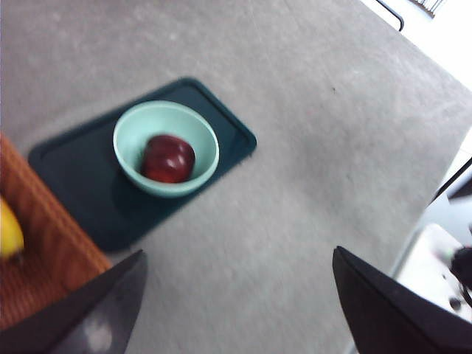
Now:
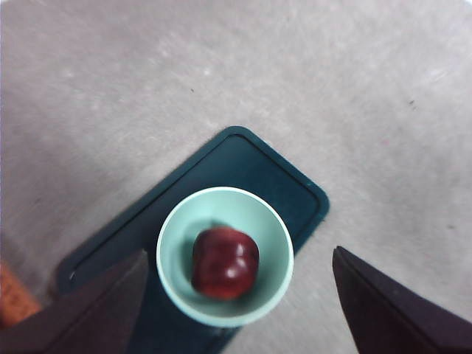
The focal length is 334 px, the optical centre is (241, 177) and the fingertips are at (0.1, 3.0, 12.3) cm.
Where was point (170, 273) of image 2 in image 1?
[124, 156]
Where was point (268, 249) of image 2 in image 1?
[203, 159]
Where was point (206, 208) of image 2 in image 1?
[158, 122]
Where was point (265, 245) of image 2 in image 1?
[201, 153]
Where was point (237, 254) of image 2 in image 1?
[178, 151]
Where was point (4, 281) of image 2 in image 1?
out of view
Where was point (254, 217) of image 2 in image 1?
[195, 133]
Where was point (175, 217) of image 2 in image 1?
[131, 121]
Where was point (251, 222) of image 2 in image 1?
[192, 136]
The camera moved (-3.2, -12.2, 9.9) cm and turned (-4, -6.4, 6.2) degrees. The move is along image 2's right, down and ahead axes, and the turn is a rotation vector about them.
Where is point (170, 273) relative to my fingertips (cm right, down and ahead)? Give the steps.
In image 1: (124, 156)
Lens distortion: small
Corrected for the turn = (124, 156) rotated by (4, 6.4, -6.2) degrees = (161, 144)
Disparity in y = 144 - 273 = -129 px
Pixels from centre = 144 - 177 = -33 px
Depth = (focal length · move down - pixels from centre · move ahead) / disparity = (334 · (-12.2) - (-33) · 9.9) / (-129) = (-4074.8 - (-326.7)) / (-129) = -3748.1 / (-129) = 29.1 cm
Right of the camera = (x - centre x) · depth / focal length = (170 - 241) · 29.1 / 334 = -6.2 cm
Down from the camera = (y - centre y) · depth / focal length = (273 - 177) · 29.1 / 334 = 8.4 cm
Offset = (right, down, depth) - fingertips = (-6.2, 8.4, 29.1) - (0.1, 3.0, 12.3) = (-6.3, 5.4, 16.8) cm
Between the fingers? no
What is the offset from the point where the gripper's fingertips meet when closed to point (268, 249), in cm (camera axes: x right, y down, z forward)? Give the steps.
In image 1: (203, 159)
Lens distortion: small
Corrected for the turn = (203, 159) rotated by (4, 6.4, -6.2) degrees = (237, 138)
Disparity in y = 138 - 249 = -111 px
Pixels from centre = 138 - 177 = -39 px
Depth = (focal length · move down - pixels from centre · move ahead) / disparity = (334 · (-12.2) - (-39) · 9.9) / (-111) = (-4074.8 - (-386.1)) / (-111) = -3688.7 / (-111) = 33.2 cm
Right of the camera = (x - centre x) · depth / focal length = (268 - 241) · 33.2 / 334 = 2.7 cm
Down from the camera = (y - centre y) · depth / focal length = (249 - 177) · 33.2 / 334 = 7.2 cm
Offset = (right, down, depth) - fingertips = (2.7, 7.2, 33.2) - (0.1, 3.0, 12.3) = (2.6, 4.2, 20.9) cm
Between the fingers? no
